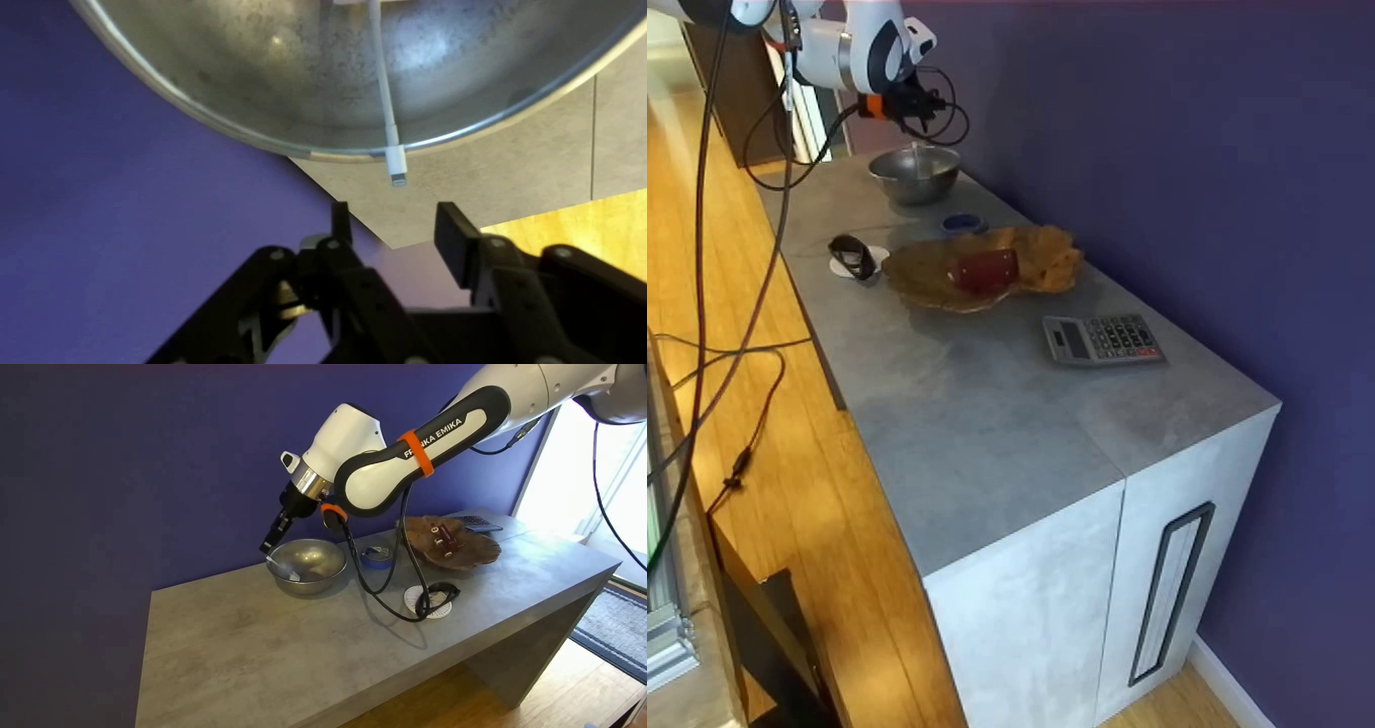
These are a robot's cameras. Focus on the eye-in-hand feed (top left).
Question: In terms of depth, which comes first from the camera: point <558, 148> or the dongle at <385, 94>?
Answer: the dongle at <385, 94>

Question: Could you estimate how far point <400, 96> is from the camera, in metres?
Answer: about 0.174 metres

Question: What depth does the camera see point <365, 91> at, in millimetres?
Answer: about 175 millimetres

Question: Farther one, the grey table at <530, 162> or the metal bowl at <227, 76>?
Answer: the grey table

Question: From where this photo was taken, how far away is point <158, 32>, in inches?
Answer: about 5.6 inches

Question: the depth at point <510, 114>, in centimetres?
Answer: about 15.4 centimetres

